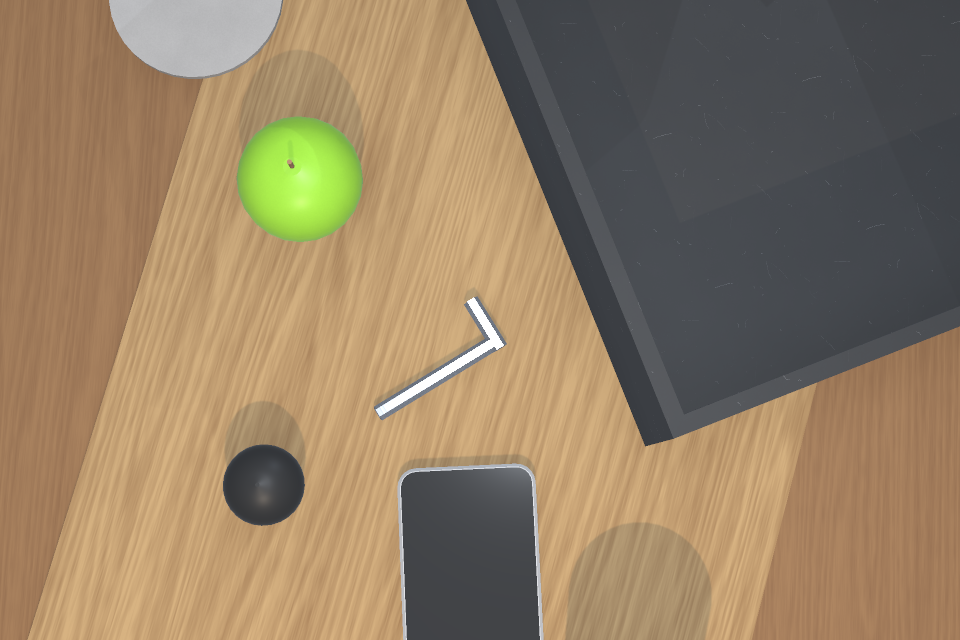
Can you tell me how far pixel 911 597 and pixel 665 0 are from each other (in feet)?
1.166

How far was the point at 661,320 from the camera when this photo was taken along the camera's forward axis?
2.539 feet

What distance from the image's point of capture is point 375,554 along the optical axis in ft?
2.503

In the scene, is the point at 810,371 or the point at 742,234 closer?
the point at 810,371

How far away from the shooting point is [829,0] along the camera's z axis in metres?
0.795

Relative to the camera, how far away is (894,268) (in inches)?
30.57

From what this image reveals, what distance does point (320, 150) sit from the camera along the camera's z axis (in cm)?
73.0

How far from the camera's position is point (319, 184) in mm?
728

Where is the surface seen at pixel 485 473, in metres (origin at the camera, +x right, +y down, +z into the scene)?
(0.003, 0.083, 0.760)

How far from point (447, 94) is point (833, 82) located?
0.216 m

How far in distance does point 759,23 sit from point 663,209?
120mm

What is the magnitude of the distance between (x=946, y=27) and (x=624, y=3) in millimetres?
181

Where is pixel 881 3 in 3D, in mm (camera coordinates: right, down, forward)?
(226, -178, 794)

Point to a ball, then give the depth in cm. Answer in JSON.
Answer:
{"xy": [263, 485], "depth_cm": 72.5}

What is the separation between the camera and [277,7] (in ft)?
2.610

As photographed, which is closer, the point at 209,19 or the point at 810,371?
the point at 810,371

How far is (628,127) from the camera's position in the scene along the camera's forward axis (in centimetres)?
78.7
